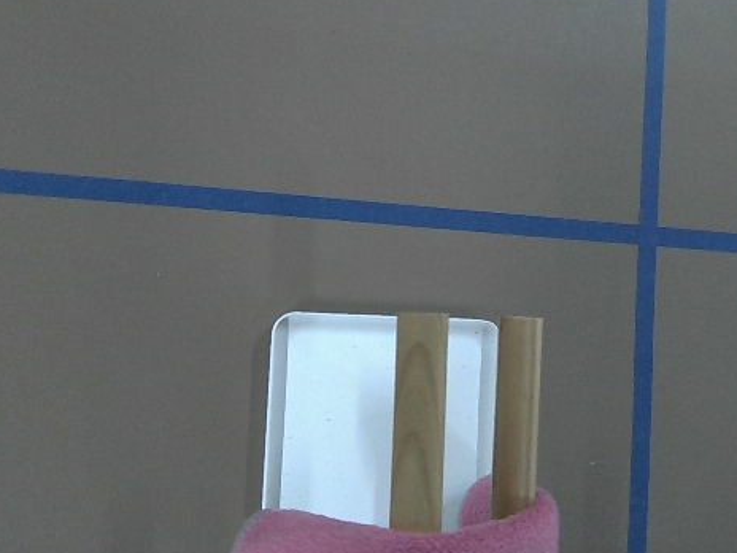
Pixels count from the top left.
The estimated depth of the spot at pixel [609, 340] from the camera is 36.1 cm.
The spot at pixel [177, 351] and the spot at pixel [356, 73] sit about 15.0 cm from each other.
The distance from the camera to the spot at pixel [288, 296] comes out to 33.5 cm.
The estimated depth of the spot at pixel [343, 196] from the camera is 34.1 cm.
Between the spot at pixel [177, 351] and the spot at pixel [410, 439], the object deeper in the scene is the spot at pixel [177, 351].
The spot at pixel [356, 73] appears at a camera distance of 34.5 cm.
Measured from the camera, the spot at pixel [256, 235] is 33.3 cm away.
